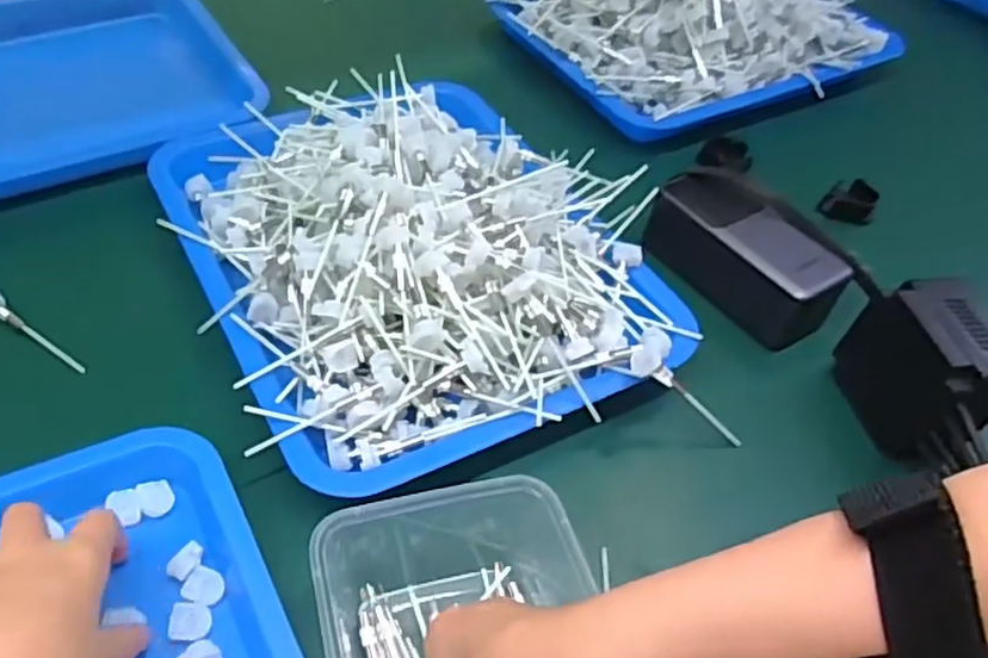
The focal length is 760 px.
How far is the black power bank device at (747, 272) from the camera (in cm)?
51.7
